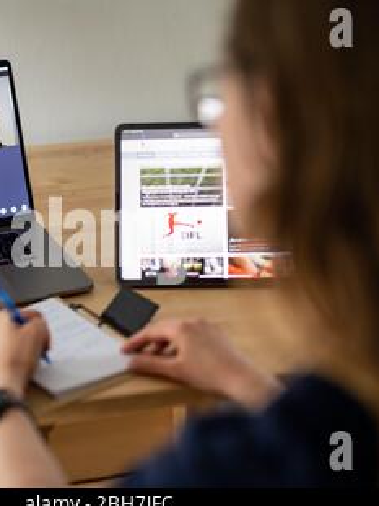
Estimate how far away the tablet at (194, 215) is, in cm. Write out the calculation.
Edge pixels: (194, 122), (194, 286)
Physical size ≈ 25.4 cm
Size in pixels = 286 − 122 = 164 px
Focal length ≈ 960 px
Depth = focal length × physical size / size in pixels = 960 × 25.4 / 164 = 148.7 cm
